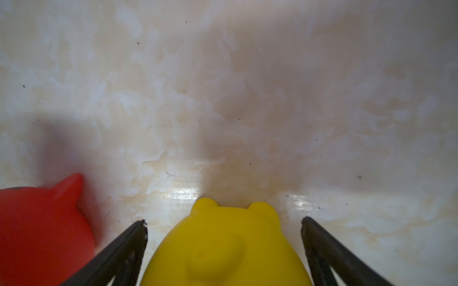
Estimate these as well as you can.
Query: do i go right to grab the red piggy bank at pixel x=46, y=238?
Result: no
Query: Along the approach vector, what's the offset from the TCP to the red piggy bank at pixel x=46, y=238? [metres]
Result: The forward distance from the fingertips along the tool axis to the red piggy bank at pixel x=46, y=238 is 0.011 m.
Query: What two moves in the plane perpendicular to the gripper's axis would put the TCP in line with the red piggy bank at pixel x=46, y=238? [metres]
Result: Aligning the claw with the red piggy bank at pixel x=46, y=238 in the end effector's frame takes 0.131 m left and 0.028 m down.
